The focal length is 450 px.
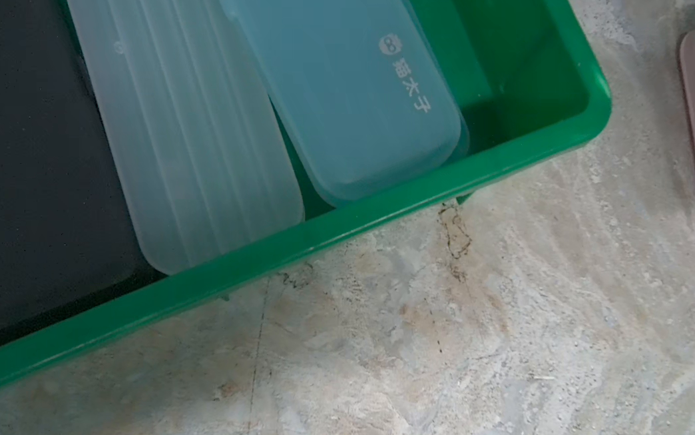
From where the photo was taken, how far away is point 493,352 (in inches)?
8.94

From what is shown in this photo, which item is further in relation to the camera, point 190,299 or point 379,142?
point 379,142

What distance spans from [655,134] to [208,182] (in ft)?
0.845

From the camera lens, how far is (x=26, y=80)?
21.2cm

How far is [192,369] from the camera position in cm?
21.4

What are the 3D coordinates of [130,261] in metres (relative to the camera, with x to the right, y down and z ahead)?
(-0.091, 0.018, 0.197)

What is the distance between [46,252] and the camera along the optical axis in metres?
0.195

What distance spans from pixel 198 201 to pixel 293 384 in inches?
3.64

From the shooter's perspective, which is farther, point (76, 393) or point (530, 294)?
point (530, 294)

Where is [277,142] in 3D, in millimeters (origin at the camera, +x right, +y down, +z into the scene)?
(-32, -32, 219)

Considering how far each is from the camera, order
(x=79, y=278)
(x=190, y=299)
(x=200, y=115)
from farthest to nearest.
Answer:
(x=200, y=115) > (x=79, y=278) > (x=190, y=299)

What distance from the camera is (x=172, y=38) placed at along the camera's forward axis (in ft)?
0.746

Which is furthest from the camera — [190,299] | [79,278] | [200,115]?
[200,115]

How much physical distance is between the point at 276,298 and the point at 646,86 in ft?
0.827

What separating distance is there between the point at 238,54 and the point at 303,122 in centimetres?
5.2

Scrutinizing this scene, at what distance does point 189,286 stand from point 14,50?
0.449 ft

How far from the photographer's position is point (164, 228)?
20.6 centimetres

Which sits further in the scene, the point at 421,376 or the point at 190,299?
the point at 421,376

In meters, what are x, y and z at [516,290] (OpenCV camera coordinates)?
(0.093, 0.038, 0.236)

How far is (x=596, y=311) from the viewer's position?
0.772ft

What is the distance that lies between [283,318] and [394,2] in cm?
15.3

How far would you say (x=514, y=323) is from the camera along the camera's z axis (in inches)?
9.11

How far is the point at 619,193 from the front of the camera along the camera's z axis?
0.830ft
